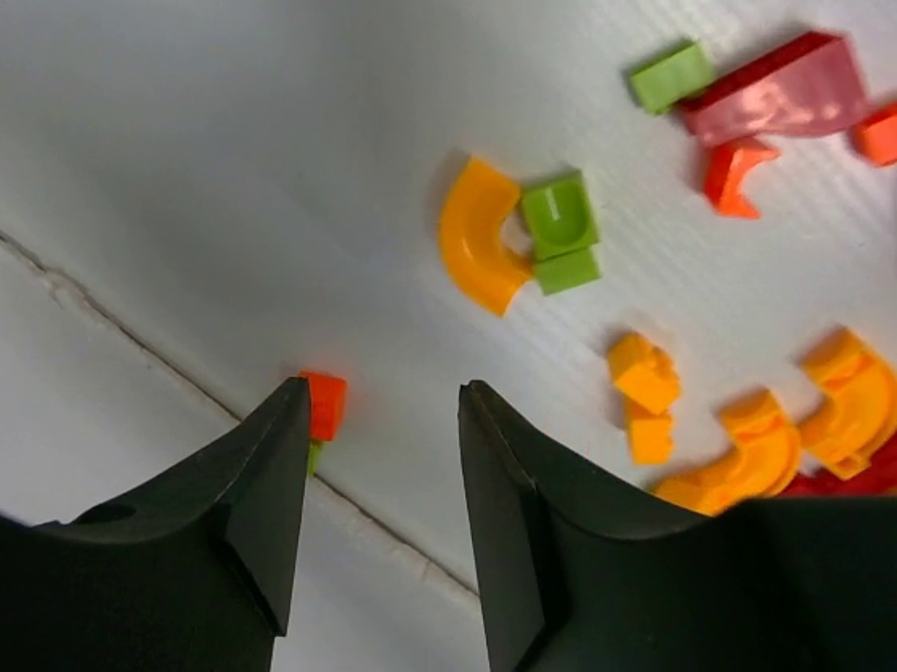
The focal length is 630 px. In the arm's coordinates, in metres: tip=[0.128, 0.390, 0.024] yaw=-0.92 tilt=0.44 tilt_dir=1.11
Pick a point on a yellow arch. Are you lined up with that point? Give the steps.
Yellow arch: at (488, 271)
Going straight down, the gripper lands at: (414, 304)
Offset right in the image ≈ 0.022 m
Offset up in the image ≈ 0.015 m
Image right, in the arm's axes = (cos(yaw), sin(yaw)) = (cos(-0.92), sin(-0.92)) = (0.606, -0.796)
Image up, in the arm's axes = (-sin(yaw), cos(yaw)) = (0.796, 0.606)
Move = offset right × image right + offset up × image up = 0.022 × (0.606, -0.796) + 0.015 × (0.796, 0.606) = (0.025, -0.008) m
Goal = tip + move = (0.128, 0.390) + (0.025, -0.008) = (0.153, 0.382) m
Distance to move = √(0.025² + (-0.008)²) = 0.026 m
Lined up (within 0.02 m)? 0.026 ≥ 0.02, so no
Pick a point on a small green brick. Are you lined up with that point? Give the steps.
Small green brick: at (674, 77)
Going straight down, the gripper lands at: (414, 304)
Offset right in the image ≈ 0.060 m
Offset up in the image ≈ 0.066 m
Image right, in the arm's axes = (cos(yaw), sin(yaw)) = (cos(-0.92), sin(-0.92)) = (0.606, -0.796)
Image up, in the arm's axes = (-sin(yaw), cos(yaw)) = (0.796, 0.606)
Move = offset right × image right + offset up × image up = 0.060 × (0.606, -0.796) + 0.066 × (0.796, 0.606) = (0.089, -0.008) m
Goal = tip + move = (0.128, 0.390) + (0.089, -0.008) = (0.217, 0.382) m
Distance to move = √(0.089² + (-0.008)²) = 0.089 m
Lined up (within 0.02 m)? 0.089 ≥ 0.02, so no
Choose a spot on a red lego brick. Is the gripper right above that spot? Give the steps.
Red lego brick: at (803, 90)
Going straight down, the gripper lands at: (414, 304)
Offset right in the image ≈ 0.085 m
Offset up in the image ≈ 0.065 m
Image right, in the arm's axes = (cos(yaw), sin(yaw)) = (cos(-0.92), sin(-0.92)) = (0.606, -0.796)
Image up, in the arm's axes = (-sin(yaw), cos(yaw)) = (0.796, 0.606)
Move = offset right × image right + offset up × image up = 0.085 × (0.606, -0.796) + 0.065 × (0.796, 0.606) = (0.103, -0.028) m
Goal = tip + move = (0.128, 0.390) + (0.103, -0.028) = (0.231, 0.362) m
Distance to move = √(0.103² + (-0.028)²) = 0.107 m
Lined up (within 0.02 m)? 0.107 ≥ 0.02, so no
